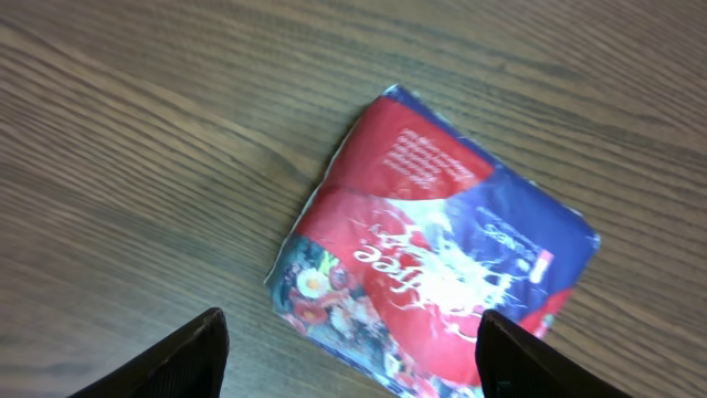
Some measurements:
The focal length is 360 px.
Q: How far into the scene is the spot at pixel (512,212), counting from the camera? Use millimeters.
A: 164 millimeters
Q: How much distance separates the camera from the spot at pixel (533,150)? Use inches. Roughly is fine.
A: 9 inches
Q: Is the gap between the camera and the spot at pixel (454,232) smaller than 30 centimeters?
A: yes
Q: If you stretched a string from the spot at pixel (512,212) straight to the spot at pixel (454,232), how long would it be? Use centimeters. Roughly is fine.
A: 3 centimeters
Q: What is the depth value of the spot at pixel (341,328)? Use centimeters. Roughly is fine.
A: 16 centimeters
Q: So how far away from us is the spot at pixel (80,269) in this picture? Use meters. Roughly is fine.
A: 0.21 meters
